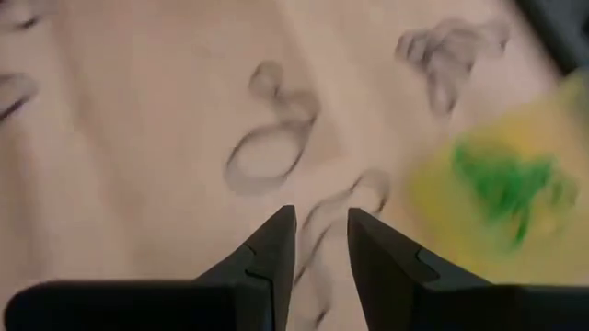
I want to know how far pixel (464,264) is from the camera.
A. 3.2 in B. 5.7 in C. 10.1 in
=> C
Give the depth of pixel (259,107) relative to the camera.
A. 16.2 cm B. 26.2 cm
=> B
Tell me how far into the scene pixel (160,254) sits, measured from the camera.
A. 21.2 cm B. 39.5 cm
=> A
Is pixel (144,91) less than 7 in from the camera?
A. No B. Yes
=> A
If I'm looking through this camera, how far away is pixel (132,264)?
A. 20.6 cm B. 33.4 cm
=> A
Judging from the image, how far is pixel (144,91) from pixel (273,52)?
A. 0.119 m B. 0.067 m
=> A
